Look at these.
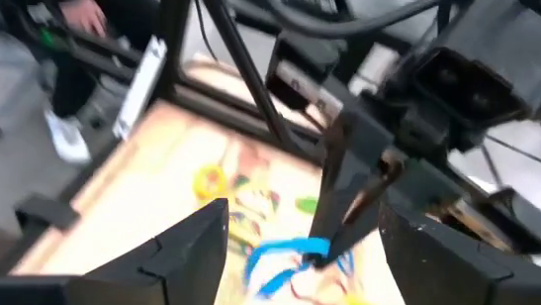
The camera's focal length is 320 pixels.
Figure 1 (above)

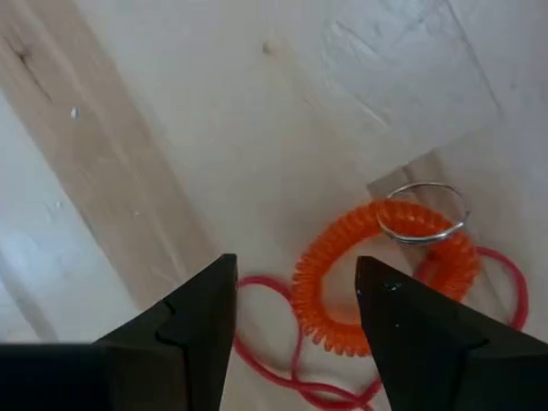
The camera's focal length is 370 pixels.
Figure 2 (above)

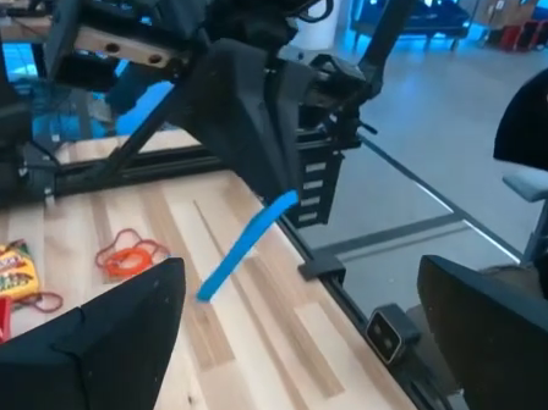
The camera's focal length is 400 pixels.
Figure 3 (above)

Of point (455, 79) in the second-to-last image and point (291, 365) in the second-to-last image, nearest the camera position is point (455, 79) in the second-to-last image.
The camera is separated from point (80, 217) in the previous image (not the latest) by 12.7 cm.
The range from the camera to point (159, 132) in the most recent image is 80.9 cm.
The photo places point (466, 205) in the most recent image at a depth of 225.0 cm.
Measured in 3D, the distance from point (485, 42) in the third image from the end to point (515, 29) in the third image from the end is 1.3 cm.
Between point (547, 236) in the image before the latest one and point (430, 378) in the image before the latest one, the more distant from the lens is point (547, 236) in the image before the latest one.
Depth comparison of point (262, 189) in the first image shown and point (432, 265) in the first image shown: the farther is point (262, 189) in the first image shown.
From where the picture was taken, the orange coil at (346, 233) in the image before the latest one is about 11.2 cm away.
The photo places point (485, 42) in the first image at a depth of 13.6 cm.
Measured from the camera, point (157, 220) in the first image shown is 40.5 cm away.
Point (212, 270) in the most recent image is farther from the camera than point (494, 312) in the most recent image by 43.7 cm.
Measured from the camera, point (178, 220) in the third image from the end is 41.5 cm away.
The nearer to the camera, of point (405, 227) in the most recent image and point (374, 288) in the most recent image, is point (374, 288) in the most recent image.
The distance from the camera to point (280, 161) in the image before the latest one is 11.6 cm.
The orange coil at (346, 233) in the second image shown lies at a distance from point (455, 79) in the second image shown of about 5.4 cm.
